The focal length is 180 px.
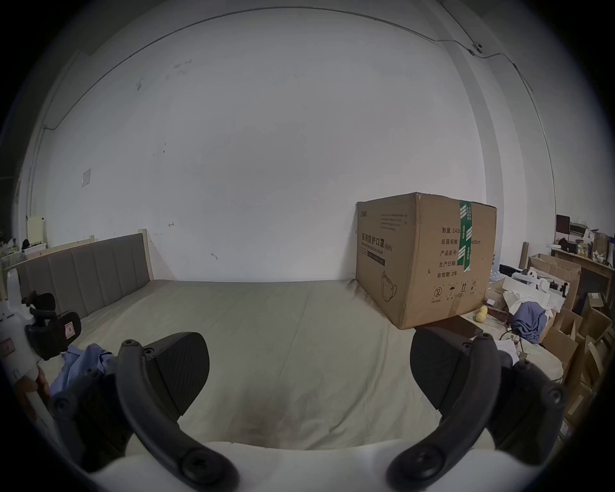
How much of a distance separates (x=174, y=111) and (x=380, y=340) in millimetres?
1851

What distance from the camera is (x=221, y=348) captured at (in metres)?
0.484

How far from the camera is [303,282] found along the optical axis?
1.107 metres

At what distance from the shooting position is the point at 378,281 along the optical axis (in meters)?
0.813

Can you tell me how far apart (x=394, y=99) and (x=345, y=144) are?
62.2 centimetres

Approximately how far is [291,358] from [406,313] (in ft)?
1.406

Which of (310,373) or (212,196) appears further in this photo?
(212,196)

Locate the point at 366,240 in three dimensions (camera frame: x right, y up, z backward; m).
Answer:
(0.330, 0.034, -0.983)

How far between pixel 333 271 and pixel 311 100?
1.158 m

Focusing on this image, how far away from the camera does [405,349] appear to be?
1.527 ft

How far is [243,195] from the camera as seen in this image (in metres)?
1.045

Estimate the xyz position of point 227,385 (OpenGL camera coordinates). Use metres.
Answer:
(-0.201, -0.351, -0.343)

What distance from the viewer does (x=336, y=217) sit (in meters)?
1.110

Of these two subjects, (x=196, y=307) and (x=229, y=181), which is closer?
(x=196, y=307)

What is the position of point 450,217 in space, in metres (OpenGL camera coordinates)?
(0.514, 0.104, -0.517)

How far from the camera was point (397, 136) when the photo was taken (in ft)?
3.377

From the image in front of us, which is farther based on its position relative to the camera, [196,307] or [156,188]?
[156,188]

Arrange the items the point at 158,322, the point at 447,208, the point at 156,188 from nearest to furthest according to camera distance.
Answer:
the point at 447,208 → the point at 158,322 → the point at 156,188

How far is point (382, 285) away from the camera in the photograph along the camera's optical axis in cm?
76.4

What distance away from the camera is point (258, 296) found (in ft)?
2.955

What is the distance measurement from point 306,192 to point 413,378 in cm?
103.2

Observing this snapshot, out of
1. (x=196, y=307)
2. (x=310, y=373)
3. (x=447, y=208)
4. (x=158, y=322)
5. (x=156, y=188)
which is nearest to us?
(x=310, y=373)

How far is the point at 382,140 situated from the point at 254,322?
4.247ft
